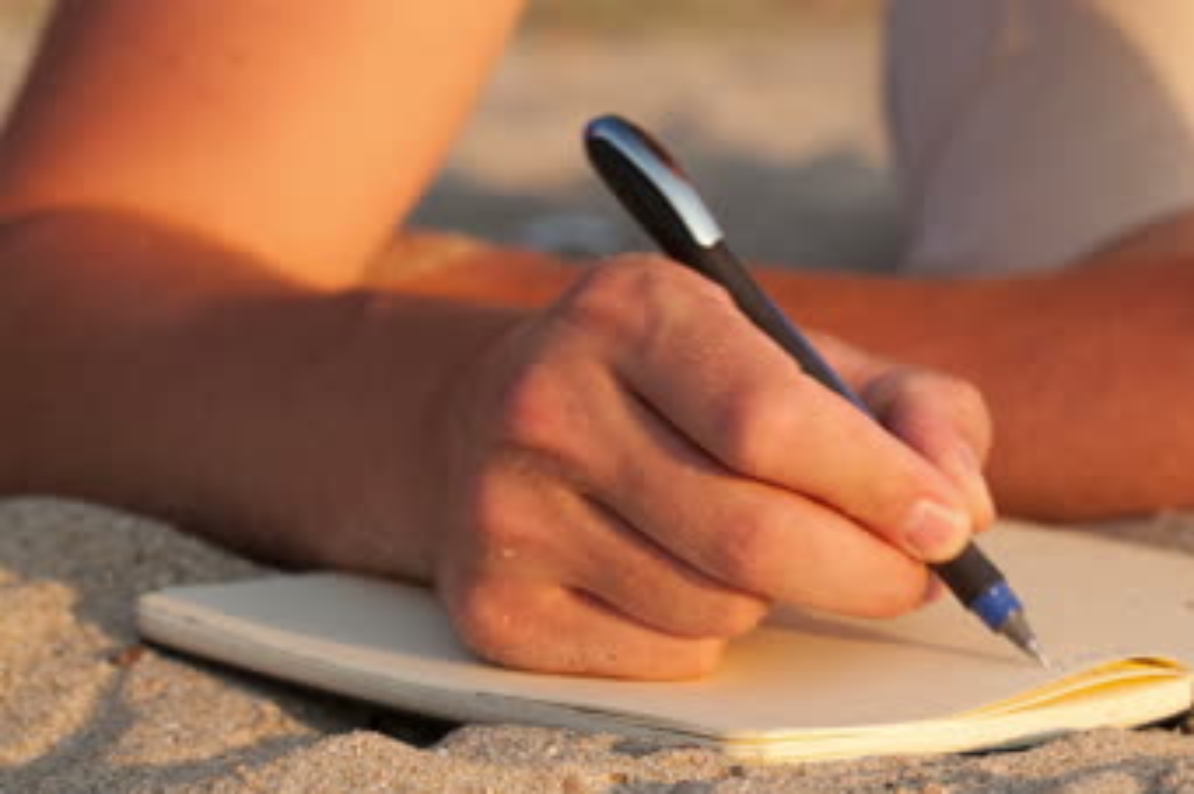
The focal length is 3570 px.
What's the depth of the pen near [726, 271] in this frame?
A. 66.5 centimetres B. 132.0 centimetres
A. 66.5 centimetres
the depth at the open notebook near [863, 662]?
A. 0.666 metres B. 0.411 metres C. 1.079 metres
A. 0.666 metres
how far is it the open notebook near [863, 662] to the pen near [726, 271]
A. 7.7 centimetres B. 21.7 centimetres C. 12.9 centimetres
A. 7.7 centimetres
